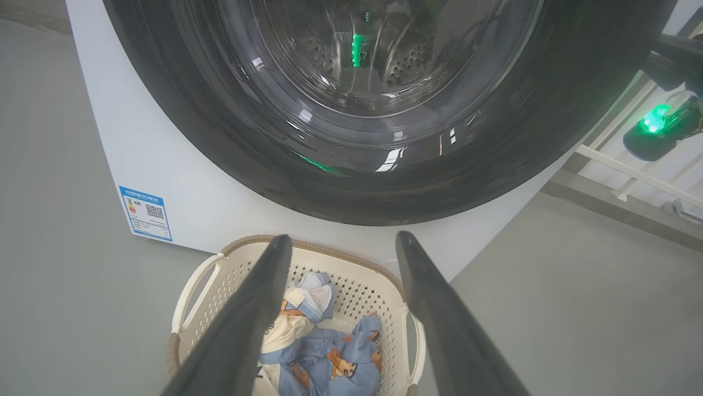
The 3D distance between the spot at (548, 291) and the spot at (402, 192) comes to 72 cm.
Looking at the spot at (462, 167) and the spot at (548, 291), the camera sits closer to the spot at (462, 167).
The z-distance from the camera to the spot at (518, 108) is 27 cm.
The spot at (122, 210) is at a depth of 52 cm.
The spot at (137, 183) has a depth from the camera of 39 cm.
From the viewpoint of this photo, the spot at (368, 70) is 32 cm away.
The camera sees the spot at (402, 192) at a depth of 34 cm.
